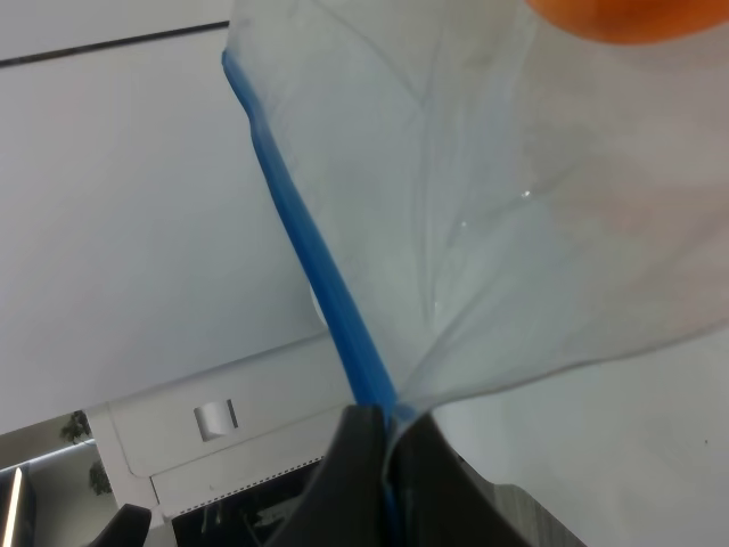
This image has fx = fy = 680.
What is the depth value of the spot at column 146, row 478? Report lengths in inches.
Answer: Along the camera's viewing axis, the spot at column 146, row 478 is 43.6in out.
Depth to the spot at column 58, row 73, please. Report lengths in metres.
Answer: From the lens, the spot at column 58, row 73 is about 0.620m away.
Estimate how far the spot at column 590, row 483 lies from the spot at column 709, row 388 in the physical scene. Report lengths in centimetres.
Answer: The spot at column 709, row 388 and the spot at column 590, row 483 are 10.5cm apart.
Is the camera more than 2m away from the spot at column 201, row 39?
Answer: no
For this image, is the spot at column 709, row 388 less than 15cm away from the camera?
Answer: no
